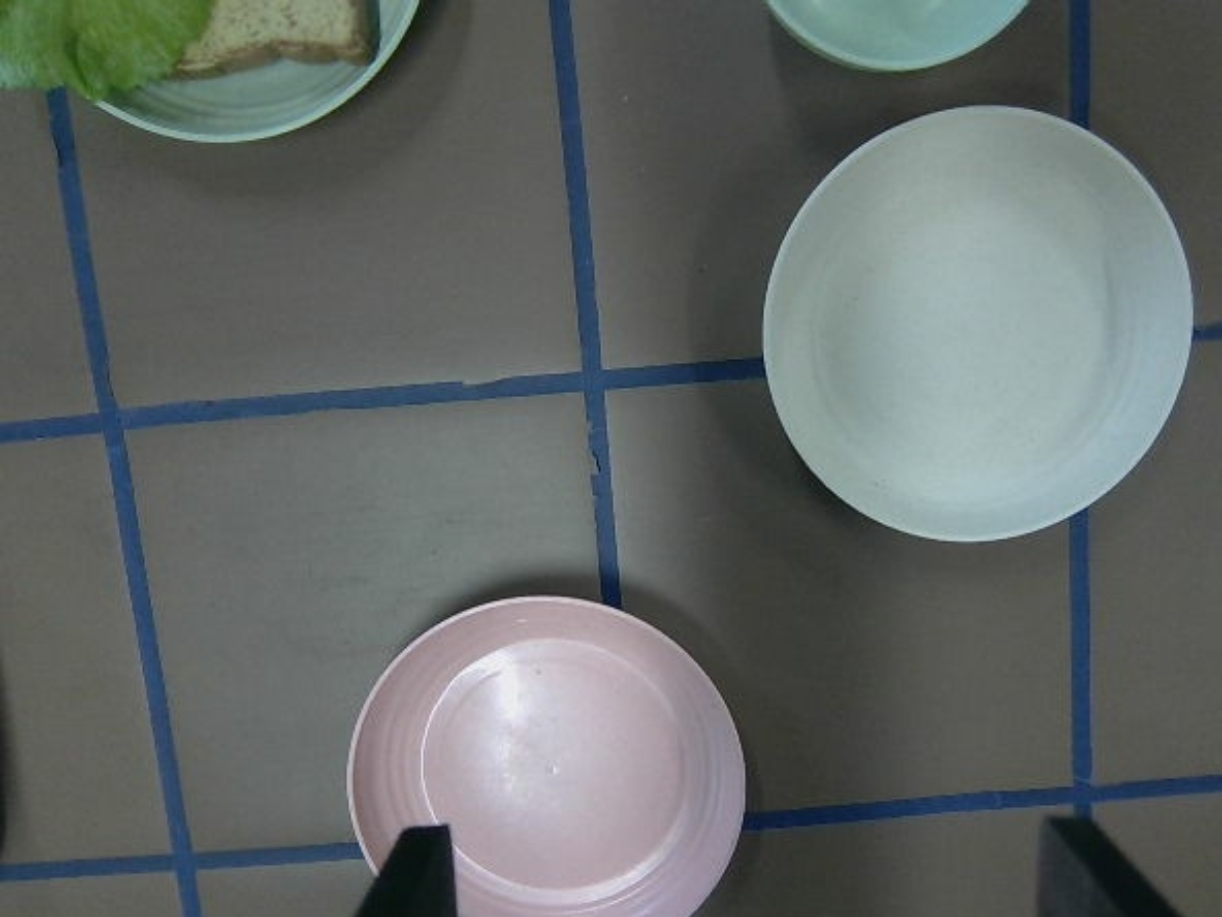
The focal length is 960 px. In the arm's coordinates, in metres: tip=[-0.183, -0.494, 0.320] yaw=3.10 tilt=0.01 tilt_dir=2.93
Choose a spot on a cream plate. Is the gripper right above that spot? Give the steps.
Cream plate: at (977, 323)
Spot straight below the gripper: (688, 536)
Offset right in the picture ≈ 0.144 m
Offset up in the picture ≈ 0.104 m
Picture right, in the arm's axes = (cos(yaw), sin(yaw)) = (cos(3.10), sin(3.10)) = (-0.999, 0.042)
Picture up, in the arm's axes = (-sin(yaw), cos(yaw)) = (-0.042, -0.999)
Move = offset right × picture right + offset up × picture up = 0.144 × (-0.999, 0.042) + 0.104 × (-0.042, -0.999) = (-0.148, -0.098) m
Target = tip + move = (-0.183, -0.494) + (-0.148, -0.098) = (-0.331, -0.592) m
Length of the move = √((-0.148)² + (-0.098)²) = 0.178 m
Lined up (within 0.02 m)? 0.178 ≥ 0.02, so no
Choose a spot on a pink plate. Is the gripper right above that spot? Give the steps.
Pink plate: at (545, 777)
Spot straight below the gripper: (688, 536)
Offset right in the picture ≈ -0.079 m
Offset up in the picture ≈ -0.129 m
Picture right, in the arm's axes = (cos(yaw), sin(yaw)) = (cos(3.10), sin(3.10)) = (-0.999, 0.042)
Picture up, in the arm's axes = (-sin(yaw), cos(yaw)) = (-0.042, -0.999)
Move = offset right × picture right + offset up × picture up = -0.079 × (-0.999, 0.042) + (-0.129) × (-0.042, -0.999) = (0.084, 0.126) m
Target = tip + move = (-0.183, -0.494) + (0.084, 0.126) = (-0.099, -0.368) m
Length of the move = √(0.084² + 0.126²) = 0.151 m
Lined up (within 0.02 m)? 0.151 ≥ 0.02, so no
